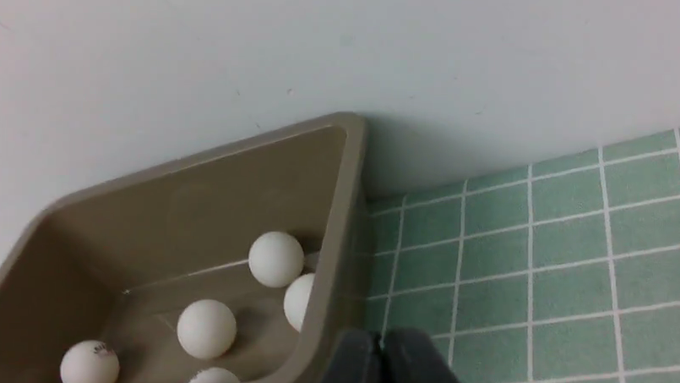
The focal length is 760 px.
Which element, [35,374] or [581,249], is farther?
[35,374]

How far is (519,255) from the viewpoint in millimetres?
504

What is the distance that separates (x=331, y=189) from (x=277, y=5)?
0.452 ft

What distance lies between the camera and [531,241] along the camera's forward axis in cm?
50.8

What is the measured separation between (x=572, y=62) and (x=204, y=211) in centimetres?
29.5

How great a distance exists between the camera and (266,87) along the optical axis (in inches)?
21.43

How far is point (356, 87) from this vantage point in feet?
1.741

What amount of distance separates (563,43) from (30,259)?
428 millimetres

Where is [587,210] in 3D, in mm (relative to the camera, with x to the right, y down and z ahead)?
(163, 12, 503)

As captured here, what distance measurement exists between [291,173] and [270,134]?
3.3cm

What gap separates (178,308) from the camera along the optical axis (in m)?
0.631

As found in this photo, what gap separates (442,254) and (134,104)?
0.835ft

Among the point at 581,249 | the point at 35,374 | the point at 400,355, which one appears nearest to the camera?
the point at 400,355

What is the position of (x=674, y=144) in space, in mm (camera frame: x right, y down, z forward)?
(222, -31, 505)

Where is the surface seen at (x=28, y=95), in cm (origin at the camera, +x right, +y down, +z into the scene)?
(-23.8, -7.3, 59.2)

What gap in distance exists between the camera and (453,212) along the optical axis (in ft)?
1.865

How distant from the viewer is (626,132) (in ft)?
1.716

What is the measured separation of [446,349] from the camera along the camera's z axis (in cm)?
47.6

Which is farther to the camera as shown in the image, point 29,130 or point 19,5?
point 29,130

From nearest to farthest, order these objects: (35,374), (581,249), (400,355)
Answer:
(400,355), (581,249), (35,374)

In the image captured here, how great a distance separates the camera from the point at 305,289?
512mm

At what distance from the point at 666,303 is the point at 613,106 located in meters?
0.147

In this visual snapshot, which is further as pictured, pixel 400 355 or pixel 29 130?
pixel 29 130
